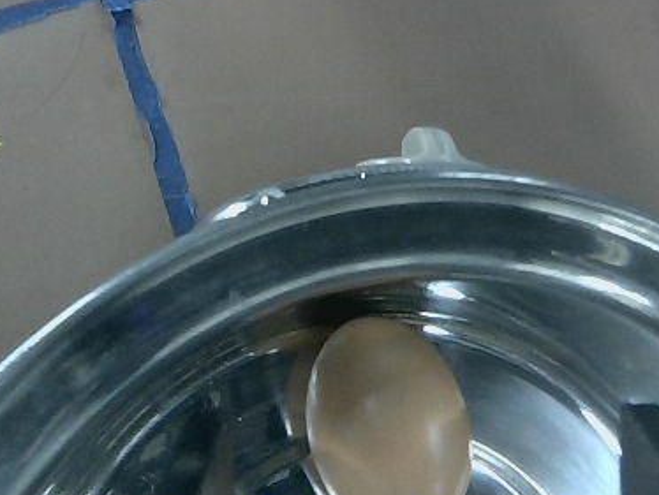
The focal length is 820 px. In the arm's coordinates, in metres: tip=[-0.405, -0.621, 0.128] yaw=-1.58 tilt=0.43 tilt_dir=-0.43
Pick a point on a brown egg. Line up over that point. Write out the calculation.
Brown egg: pixel (386, 416)
Going straight down, the gripper lands at: (365, 430)
Offset right in the picture ≈ 0.006 m
Offset up in the picture ≈ 0.003 m
Picture right, in the arm's axes = (cos(yaw), sin(yaw)) = (cos(-1.58), sin(-1.58)) = (-0.009, -1.000)
Picture up, in the arm's axes = (-sin(yaw), cos(yaw)) = (1.000, -0.009)
Move = offset right × picture right + offset up × picture up = 0.006 × (-0.009, -1.000) + 0.003 × (1.000, -0.009) = (0.003, -0.006) m
New position = tip + move = (-0.405, -0.621) + (0.003, -0.006) = (-0.402, -0.627) m
Distance to move = √(0.003² + (-0.006)²) = 0.007 m
Lined up already (within 0.02 m)? 0.007 < 0.02, so yes
